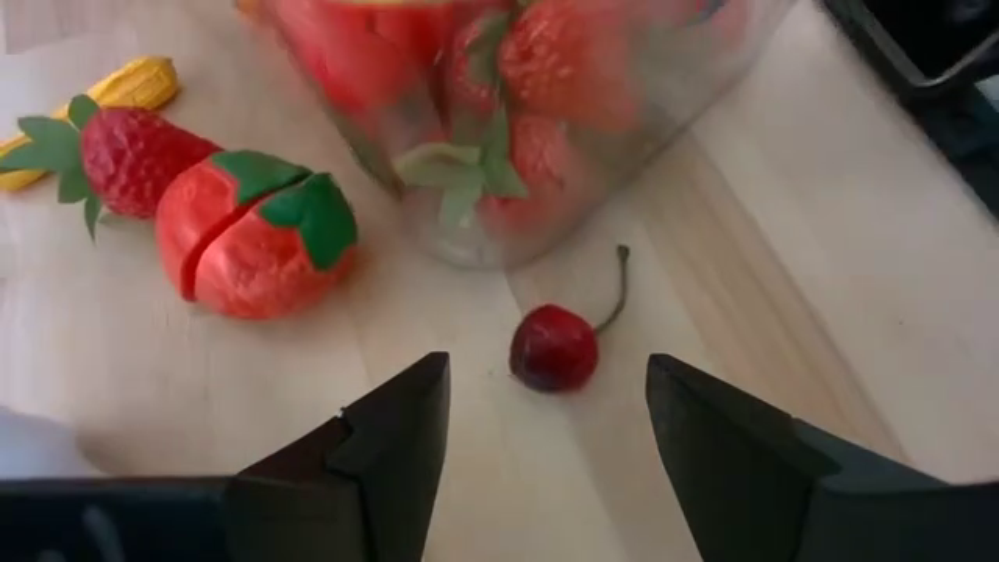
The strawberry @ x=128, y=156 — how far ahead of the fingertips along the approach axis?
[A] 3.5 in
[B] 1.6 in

B

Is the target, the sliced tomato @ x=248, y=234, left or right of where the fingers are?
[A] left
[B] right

A

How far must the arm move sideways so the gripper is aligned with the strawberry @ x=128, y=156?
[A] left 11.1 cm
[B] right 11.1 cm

A

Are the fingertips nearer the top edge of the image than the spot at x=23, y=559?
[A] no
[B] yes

B

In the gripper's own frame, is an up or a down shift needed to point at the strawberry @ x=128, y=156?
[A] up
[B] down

A

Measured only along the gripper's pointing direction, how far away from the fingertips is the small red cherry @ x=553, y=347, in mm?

14 mm.

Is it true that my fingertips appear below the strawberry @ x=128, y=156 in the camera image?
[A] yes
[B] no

A

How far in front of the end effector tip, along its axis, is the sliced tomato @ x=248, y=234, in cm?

1.2 cm.

